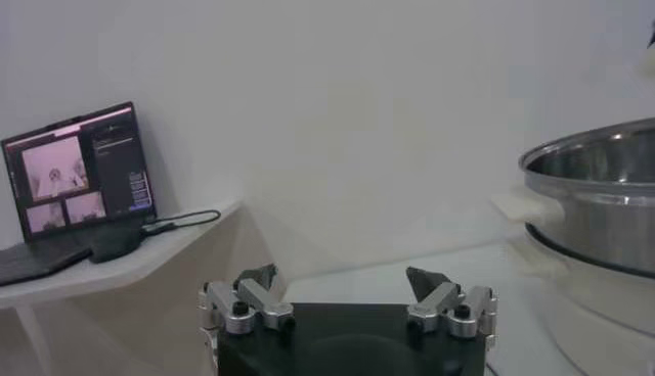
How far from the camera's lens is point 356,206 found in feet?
2.310

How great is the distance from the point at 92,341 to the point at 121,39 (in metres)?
0.758

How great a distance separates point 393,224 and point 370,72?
308 mm

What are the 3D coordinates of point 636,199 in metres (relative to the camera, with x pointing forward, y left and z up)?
(0.246, -0.226, -0.007)

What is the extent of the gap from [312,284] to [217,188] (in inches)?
11.63

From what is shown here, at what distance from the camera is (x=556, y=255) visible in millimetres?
323

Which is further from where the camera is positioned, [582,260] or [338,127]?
[338,127]

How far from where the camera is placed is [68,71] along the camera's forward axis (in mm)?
741

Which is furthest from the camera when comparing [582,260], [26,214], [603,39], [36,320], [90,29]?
[36,320]

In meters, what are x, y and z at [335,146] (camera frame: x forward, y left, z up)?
(0.687, -0.012, 0.087)

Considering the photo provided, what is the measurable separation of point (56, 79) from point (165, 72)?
26.7 cm

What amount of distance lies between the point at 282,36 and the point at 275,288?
54.0 cm

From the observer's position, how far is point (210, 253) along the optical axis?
0.777 m

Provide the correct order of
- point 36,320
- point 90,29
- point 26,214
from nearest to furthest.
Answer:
point 90,29, point 26,214, point 36,320

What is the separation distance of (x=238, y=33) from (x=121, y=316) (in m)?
0.743

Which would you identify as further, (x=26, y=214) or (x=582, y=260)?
(x=26, y=214)

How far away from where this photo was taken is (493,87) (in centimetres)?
62.1

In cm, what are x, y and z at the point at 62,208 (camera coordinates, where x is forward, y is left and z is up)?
(75.3, 60.2, -4.4)

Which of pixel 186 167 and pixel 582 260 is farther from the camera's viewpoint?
pixel 186 167

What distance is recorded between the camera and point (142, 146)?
0.718 m

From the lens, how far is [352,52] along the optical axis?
0.647 m

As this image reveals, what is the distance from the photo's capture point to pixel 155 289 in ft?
2.680

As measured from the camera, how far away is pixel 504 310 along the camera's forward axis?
0.476 m
